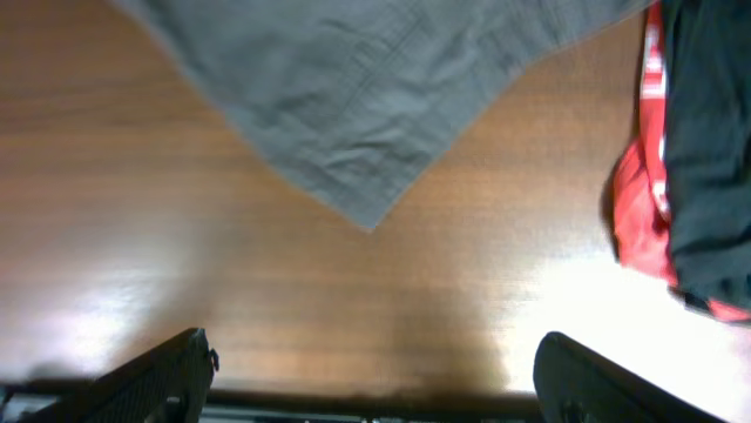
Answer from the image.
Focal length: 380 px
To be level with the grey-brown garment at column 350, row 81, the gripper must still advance 12.4in.
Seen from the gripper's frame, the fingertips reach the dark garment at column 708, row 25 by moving 10.5in to the right, 3.2in up and 10.5in forward.
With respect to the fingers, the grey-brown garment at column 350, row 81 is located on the left.
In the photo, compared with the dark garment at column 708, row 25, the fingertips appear lower.
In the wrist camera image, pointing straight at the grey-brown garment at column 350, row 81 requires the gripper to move up.
